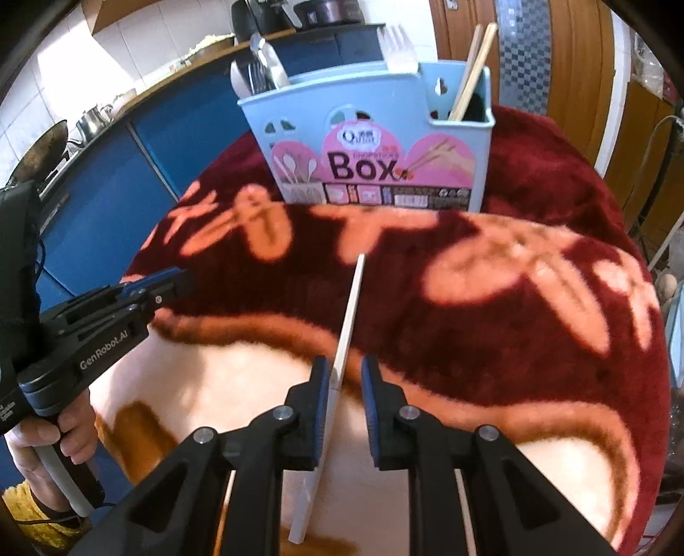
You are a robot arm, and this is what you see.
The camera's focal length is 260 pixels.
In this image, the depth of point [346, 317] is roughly one hundred fifty-one millimetres.
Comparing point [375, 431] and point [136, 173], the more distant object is point [136, 173].
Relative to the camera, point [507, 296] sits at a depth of one hundred thirty-eight millimetres.
